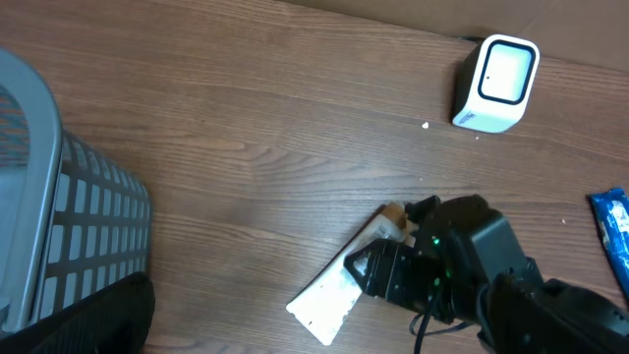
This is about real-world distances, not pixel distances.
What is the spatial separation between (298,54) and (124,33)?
27.8cm

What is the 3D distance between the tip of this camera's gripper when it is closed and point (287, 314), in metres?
0.393

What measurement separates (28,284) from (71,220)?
0.070 metres

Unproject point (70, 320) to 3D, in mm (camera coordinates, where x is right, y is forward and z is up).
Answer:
(-50, 64, -29)

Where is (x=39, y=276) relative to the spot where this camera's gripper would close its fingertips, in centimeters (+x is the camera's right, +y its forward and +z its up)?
(-16.0, 8.9, -2.4)

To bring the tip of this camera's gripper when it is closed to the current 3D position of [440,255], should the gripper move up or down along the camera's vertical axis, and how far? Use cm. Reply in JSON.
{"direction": "down", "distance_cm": 3.5}

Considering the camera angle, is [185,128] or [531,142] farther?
[531,142]

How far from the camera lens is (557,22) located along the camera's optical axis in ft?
1.587

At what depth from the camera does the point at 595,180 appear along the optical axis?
0.526 m

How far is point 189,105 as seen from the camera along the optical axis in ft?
1.612

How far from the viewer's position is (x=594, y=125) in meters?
0.543

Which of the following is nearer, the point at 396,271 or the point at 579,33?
the point at 396,271

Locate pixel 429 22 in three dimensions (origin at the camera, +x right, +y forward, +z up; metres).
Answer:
(0.189, 0.526, 0.259)

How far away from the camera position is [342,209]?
0.484 m

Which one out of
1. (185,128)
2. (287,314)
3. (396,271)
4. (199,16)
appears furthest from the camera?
(199,16)

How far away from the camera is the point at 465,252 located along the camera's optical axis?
0.254m

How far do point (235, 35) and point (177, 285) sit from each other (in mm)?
395

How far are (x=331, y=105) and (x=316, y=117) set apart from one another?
0.031 meters

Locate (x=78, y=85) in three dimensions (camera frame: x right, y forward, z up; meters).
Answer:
(-0.364, 0.483, 0.143)

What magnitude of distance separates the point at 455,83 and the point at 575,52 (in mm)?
215

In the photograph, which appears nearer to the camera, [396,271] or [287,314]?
[396,271]

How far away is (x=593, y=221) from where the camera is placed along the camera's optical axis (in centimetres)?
51.3

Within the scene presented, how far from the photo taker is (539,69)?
1.812 feet

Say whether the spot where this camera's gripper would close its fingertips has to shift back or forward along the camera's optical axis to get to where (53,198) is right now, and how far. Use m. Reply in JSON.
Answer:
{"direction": "forward", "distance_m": 0.096}

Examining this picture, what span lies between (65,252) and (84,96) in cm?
35.2

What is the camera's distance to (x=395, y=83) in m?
0.525

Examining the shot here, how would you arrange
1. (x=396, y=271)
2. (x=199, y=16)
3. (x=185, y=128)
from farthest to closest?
(x=199, y=16)
(x=185, y=128)
(x=396, y=271)
